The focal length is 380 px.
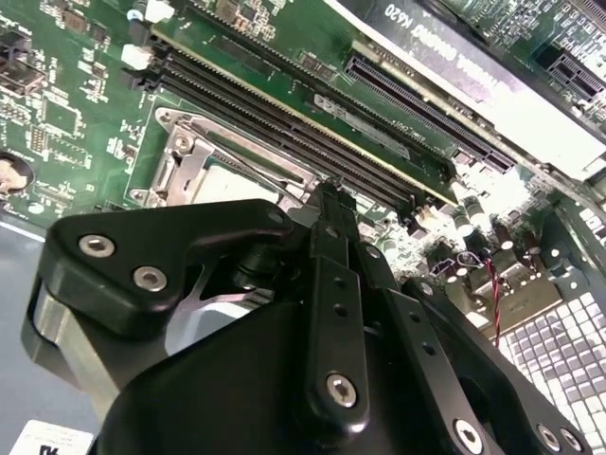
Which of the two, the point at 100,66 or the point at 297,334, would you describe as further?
the point at 100,66

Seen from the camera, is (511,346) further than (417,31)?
Yes

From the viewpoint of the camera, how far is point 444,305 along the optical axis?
4.56 inches

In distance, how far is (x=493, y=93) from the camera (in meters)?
0.088

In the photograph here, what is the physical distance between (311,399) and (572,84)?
0.508 feet

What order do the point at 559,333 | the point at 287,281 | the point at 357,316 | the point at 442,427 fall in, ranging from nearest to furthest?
the point at 442,427 < the point at 357,316 < the point at 287,281 < the point at 559,333

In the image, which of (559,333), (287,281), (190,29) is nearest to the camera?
(287,281)

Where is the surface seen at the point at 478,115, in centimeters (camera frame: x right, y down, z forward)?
(4.5, -2.8, 9.5)

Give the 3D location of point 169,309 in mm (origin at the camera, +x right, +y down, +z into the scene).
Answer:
(-25, 16, 71)

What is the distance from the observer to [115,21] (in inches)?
5.90

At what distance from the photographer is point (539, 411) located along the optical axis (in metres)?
0.082

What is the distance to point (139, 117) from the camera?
0.178 metres

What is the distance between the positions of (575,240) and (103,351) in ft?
0.656

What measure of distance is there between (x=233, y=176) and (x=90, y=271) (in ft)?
0.410

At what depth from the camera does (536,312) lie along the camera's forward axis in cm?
19.5

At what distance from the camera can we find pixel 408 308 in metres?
0.096

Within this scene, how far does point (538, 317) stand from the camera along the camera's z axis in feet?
0.641

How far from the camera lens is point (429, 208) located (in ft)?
0.606

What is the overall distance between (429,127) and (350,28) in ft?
0.183

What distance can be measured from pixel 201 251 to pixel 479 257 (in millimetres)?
164

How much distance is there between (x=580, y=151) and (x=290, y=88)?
96mm

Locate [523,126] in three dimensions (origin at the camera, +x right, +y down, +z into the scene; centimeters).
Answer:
(5.5, -2.4, 9.3)

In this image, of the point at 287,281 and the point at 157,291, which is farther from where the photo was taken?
the point at 287,281
